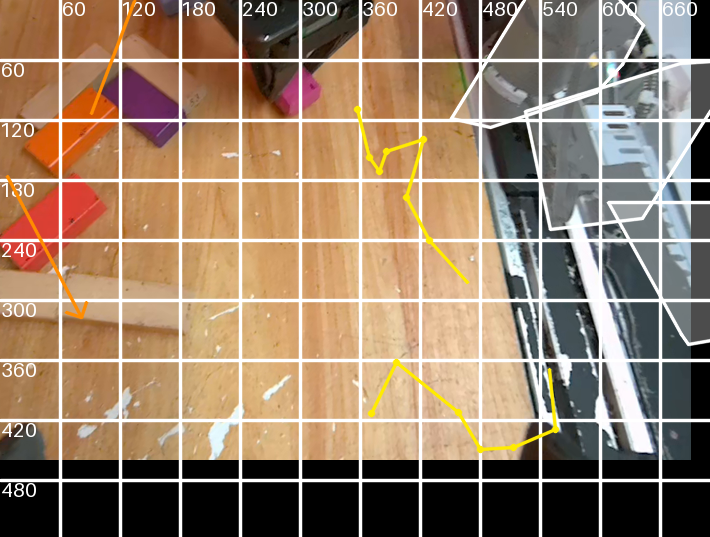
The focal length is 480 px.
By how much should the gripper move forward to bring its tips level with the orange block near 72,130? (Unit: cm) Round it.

About 25 centimetres.

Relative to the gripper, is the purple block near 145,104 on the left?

Yes.

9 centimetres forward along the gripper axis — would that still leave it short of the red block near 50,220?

Yes.

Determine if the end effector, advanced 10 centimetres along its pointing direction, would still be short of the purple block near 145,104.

Yes.

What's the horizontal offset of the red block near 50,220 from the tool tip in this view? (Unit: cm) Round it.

Left by 15 centimetres.

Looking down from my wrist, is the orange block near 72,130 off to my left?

Yes.

